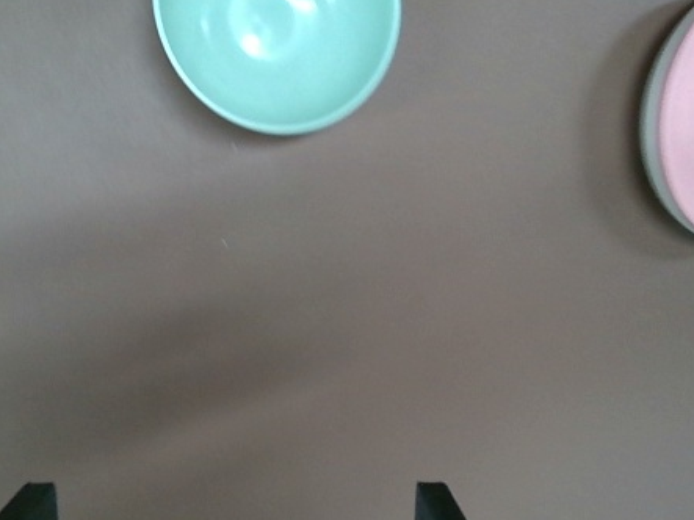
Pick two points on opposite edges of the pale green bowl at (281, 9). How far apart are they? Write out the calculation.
Actual size ≈ 13.3 cm
Opposite edges: (154, 9), (400, 9)
Size in the image = 400 - 154 = 246 px
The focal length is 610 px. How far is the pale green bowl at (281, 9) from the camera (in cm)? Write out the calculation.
Distance = focal length * actual size / size in the image = 610 * 13.3 / 246 = 33.0 cm
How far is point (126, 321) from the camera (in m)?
0.386
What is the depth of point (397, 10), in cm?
33.2
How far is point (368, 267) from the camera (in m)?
0.419
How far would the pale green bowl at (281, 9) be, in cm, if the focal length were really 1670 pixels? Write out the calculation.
Distance = focal length * actual size / size in the image = 1670 * 13.3 / 246 = 90.3 cm
